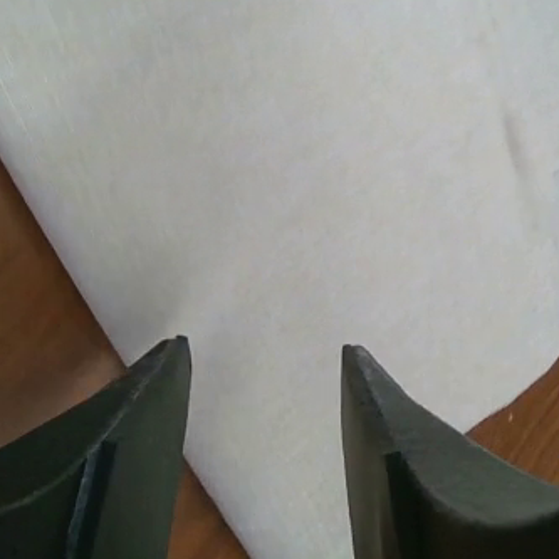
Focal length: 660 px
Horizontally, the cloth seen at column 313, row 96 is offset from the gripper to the right.
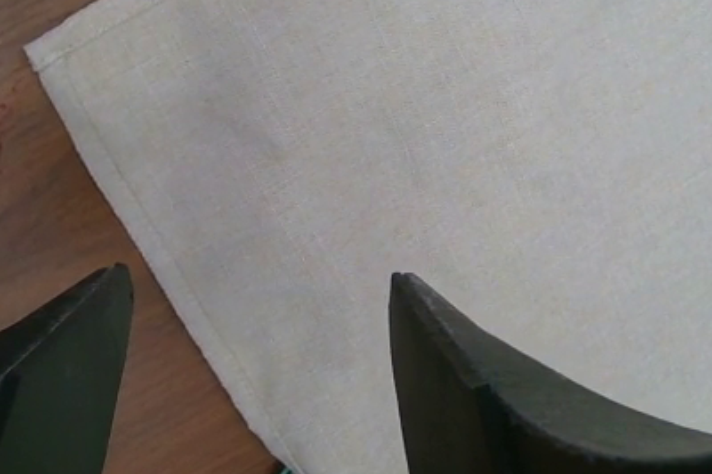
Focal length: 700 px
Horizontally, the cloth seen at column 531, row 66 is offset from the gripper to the right.
